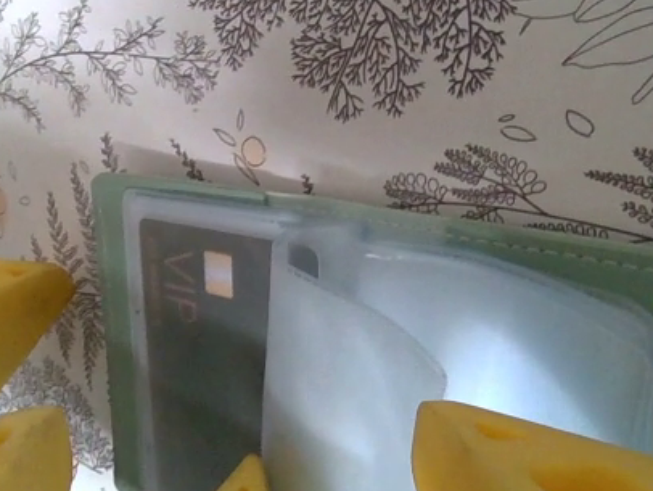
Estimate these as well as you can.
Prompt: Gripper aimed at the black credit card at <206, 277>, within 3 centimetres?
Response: yep

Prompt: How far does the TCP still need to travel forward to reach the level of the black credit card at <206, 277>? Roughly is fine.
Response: approximately 6 centimetres

